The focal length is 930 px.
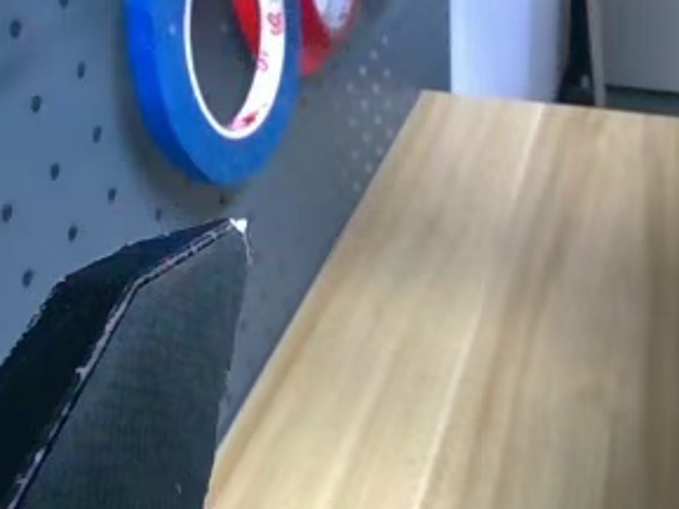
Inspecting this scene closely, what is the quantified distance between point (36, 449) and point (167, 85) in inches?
10.68

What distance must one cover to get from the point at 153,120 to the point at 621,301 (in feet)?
0.92

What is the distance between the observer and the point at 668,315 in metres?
0.48

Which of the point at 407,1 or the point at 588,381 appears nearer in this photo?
the point at 588,381

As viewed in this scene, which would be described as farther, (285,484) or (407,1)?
(407,1)

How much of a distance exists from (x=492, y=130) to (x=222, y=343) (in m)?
0.57

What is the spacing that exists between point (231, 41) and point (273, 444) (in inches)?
7.22

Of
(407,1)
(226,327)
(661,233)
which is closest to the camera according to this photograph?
(226,327)

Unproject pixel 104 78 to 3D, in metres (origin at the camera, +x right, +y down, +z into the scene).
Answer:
(-0.080, -0.061, 0.330)

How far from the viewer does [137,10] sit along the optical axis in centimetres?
32.1

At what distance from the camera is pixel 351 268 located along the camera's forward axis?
1.778 feet

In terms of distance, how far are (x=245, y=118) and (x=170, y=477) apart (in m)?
0.33

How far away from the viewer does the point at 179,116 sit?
1.106ft

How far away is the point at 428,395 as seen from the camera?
456mm

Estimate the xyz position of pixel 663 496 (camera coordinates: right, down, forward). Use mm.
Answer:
(139, 105, 391)

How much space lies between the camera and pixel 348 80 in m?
0.57

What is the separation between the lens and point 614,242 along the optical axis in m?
0.54

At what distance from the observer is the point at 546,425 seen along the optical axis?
16.94 inches

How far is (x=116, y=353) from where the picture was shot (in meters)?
0.07

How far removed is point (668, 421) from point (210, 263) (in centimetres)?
37.4

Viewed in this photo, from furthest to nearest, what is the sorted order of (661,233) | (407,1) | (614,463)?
(407,1)
(661,233)
(614,463)

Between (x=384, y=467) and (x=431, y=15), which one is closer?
(x=384, y=467)

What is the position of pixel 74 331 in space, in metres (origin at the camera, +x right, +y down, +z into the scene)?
(-0.020, 0.006, 0.076)
